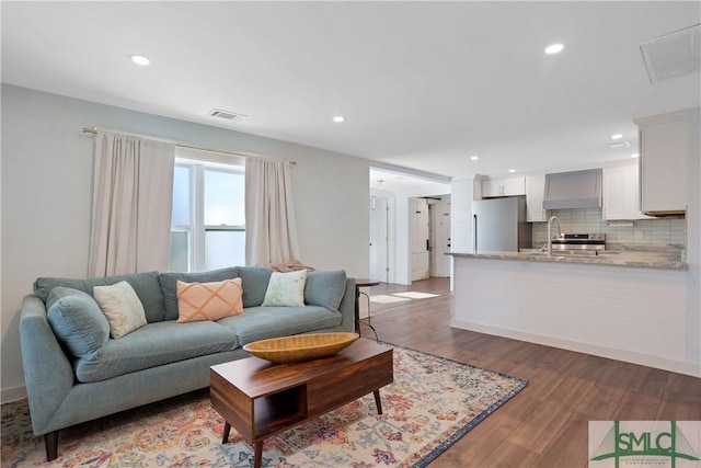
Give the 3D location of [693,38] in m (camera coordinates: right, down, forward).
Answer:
(1.97, -1.12, 1.99)

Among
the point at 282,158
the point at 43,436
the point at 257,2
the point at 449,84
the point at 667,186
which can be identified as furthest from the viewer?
the point at 282,158

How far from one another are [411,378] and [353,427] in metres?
0.87

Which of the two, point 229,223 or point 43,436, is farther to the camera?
point 229,223

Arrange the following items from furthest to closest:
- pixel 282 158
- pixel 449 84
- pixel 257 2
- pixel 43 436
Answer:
pixel 282 158
pixel 449 84
pixel 43 436
pixel 257 2

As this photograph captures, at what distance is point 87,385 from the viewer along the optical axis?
1.99 m

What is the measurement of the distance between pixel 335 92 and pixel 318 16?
988mm

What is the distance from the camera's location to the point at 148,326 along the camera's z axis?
2648mm

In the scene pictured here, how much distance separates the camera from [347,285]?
353 cm

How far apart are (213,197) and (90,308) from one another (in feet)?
6.40

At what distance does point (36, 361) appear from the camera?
1.84 metres

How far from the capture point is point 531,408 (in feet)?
7.73

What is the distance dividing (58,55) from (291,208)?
7.99ft

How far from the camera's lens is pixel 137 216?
3111 millimetres

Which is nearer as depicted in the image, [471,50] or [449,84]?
[471,50]

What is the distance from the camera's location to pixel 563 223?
20.2 ft

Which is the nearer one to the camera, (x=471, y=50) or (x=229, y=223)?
(x=471, y=50)

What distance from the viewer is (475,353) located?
11.3 ft

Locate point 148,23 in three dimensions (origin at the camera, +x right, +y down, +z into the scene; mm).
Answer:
(-1090, -1135, 1869)

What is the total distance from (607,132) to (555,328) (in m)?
2.24

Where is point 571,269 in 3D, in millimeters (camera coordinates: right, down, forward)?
(2303, 366, 3615)

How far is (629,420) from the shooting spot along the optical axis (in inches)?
86.7

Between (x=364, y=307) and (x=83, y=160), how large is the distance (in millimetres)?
3666
